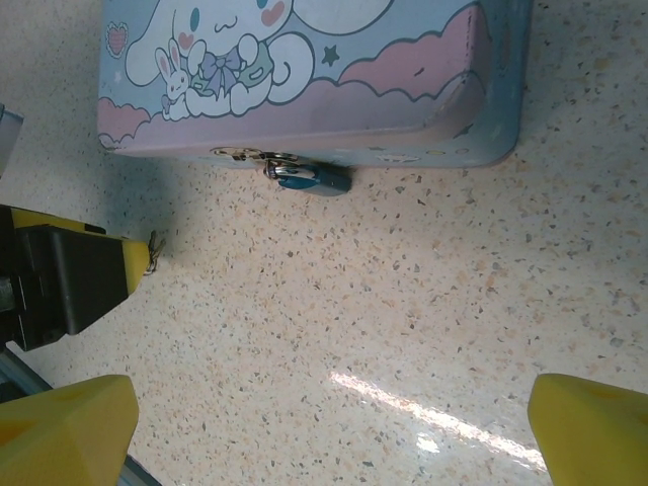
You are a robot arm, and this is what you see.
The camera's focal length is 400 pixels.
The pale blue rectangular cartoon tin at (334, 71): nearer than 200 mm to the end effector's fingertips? Yes.
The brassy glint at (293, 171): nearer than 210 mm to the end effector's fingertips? Yes.
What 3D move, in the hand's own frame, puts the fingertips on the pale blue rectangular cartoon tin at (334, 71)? 1 mm right, then 67 mm up, then 50 mm forward.
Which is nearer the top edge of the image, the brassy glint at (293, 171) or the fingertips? The brassy glint at (293, 171).
